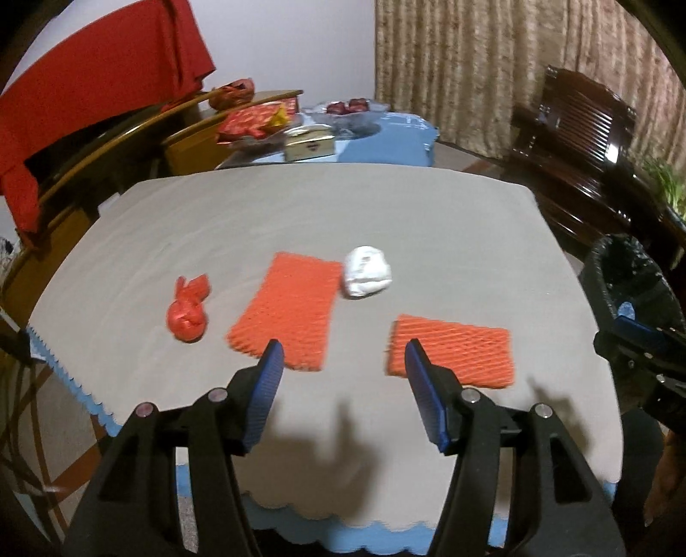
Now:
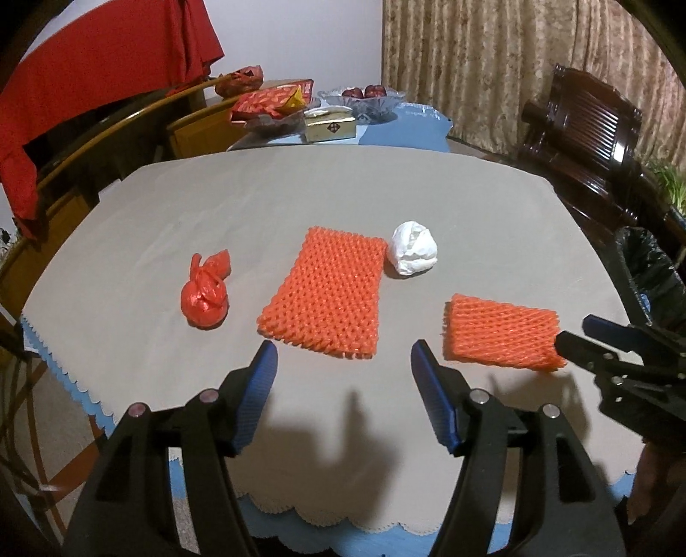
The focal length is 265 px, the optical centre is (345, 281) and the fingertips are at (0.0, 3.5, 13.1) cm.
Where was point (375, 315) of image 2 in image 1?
[325, 333]
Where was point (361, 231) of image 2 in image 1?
[322, 254]
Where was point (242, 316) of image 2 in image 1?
[216, 333]
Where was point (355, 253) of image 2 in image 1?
[313, 276]
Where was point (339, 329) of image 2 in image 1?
[293, 346]
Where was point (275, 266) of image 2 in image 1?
[246, 288]
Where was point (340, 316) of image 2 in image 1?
[294, 334]
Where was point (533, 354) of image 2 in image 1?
[476, 372]
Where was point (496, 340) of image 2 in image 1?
[438, 359]
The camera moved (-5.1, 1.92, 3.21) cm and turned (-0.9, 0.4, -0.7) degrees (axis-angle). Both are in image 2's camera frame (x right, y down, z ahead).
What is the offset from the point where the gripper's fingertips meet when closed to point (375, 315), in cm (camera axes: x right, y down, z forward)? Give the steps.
In image 1: (325, 333)
Lens distortion: small
Corrected for the turn = (325, 333) rotated by (0.9, -0.4, 0.7) degrees = (323, 328)
Disparity in x = 323 − 375 = -52 px
Pixels from centre = 323 − 345 = -22 px
Depth = (focal length × move right − pixels from centre × move ahead) / disparity = (265 × (-5.1) − (-22) × 3.21) / (-52) = (-1351.5 − (-70.62)) / (-52) = -1280.88 / (-52) = 24.6 cm
Right of the camera = (x − centre x) × depth / focal length = (375 − 345) × 24.6 / 265 = 2.8 cm
Down from the camera = (y − centre y) × depth / focal length = (315 − 281) × 24.6 / 265 = 3.2 cm
From the fingertips = (right, down, depth) − fingertips = (2.8, 3.2, 24.6) − (0.0, 3.5, 13.1) = (2.8, -0.3, 11.5) cm
If I closed now, would that point be between the fingertips? no
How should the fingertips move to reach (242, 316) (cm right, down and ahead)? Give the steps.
In image 1: (216, 333)
Lens distortion: too large to triangulate
Depth by eye ≈ 25.5 cm
Right of the camera ≈ -10.5 cm
Down from the camera ≈ 3.6 cm
From the fingertips = (right, down, depth) − fingertips = (-10.5, 3.6, 25.5) − (0.0, 3.5, 13.1) = (-10.5, 0.1, 12.4) cm
If I closed now, would that point be between the fingertips? no
